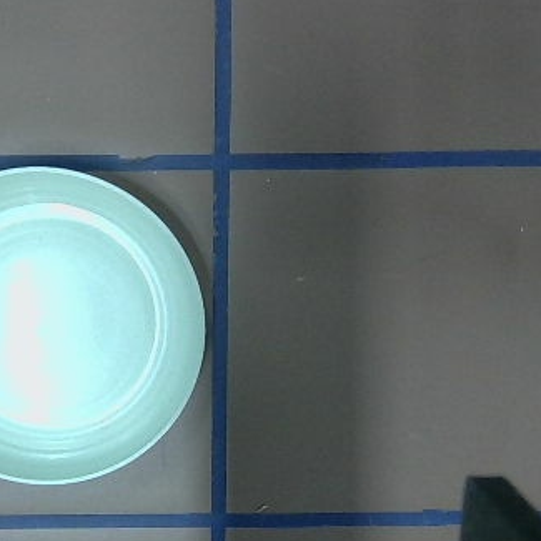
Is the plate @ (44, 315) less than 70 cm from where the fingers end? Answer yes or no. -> Yes.
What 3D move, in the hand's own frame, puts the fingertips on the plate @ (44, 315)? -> 9.9 cm to the left, 3.6 cm down and 33.3 cm forward.
